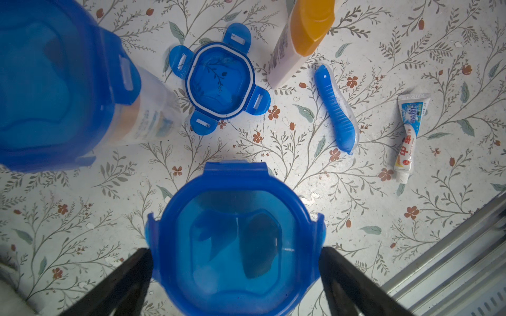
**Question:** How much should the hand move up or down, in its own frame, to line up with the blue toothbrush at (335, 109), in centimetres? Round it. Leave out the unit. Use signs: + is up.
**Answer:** 4

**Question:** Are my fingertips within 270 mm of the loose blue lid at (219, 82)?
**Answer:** Yes.

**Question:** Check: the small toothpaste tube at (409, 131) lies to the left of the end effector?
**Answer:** No.

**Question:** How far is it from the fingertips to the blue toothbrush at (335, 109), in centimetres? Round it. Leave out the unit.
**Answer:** 20

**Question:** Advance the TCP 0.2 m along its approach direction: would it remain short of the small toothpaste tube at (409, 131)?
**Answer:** No.

